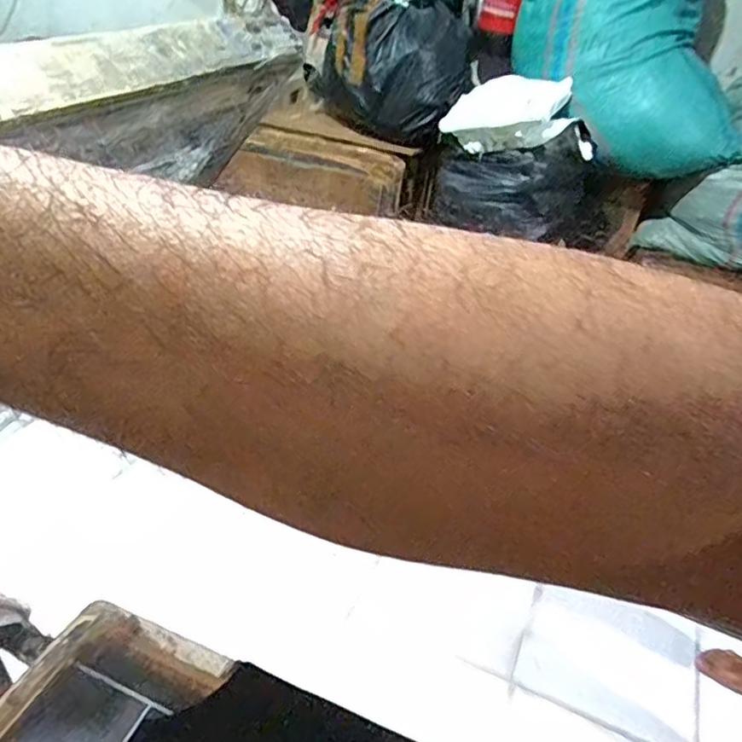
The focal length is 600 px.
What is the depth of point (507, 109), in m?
1.605
